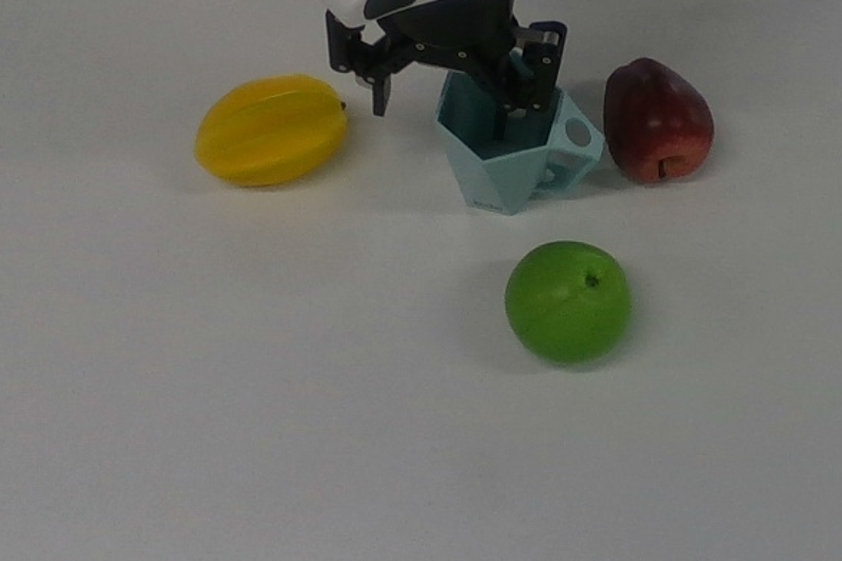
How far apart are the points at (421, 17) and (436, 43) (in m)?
0.02
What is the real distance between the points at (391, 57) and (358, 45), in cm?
4.0
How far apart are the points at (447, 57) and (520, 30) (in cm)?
4.8
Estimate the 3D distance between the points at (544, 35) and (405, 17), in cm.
9.1
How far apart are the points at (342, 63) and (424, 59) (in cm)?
5.5
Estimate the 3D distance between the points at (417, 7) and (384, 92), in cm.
13.5
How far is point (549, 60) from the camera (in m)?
0.75
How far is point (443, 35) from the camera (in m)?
0.71
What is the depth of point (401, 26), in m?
0.72
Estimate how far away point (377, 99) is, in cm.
82.0
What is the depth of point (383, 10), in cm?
64.8
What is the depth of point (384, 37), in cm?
79.4
